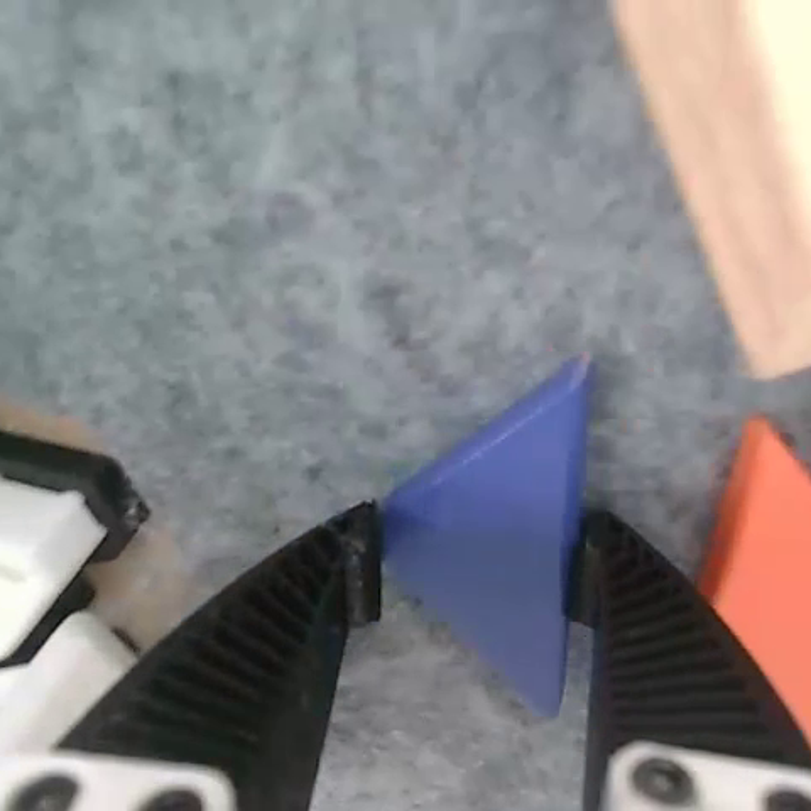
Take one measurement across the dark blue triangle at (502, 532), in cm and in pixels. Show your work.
Real size ≈ 3.1 cm
Edge pixels: (384, 523), (576, 538)
Size in pixels = √((576 - 384)² + (538 - 523)²) = 193 px
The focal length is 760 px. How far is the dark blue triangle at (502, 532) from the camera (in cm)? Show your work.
Depth = focal length · real size / size in pixels = 760 · 3.1 / 193 = 12.2 cm
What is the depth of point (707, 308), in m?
0.102
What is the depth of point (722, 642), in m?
0.094
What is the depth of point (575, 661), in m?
0.139
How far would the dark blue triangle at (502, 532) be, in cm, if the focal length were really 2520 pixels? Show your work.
Depth = focal length · real size / size in pixels = 2520 · 3.1 / 193 = 40.5 cm
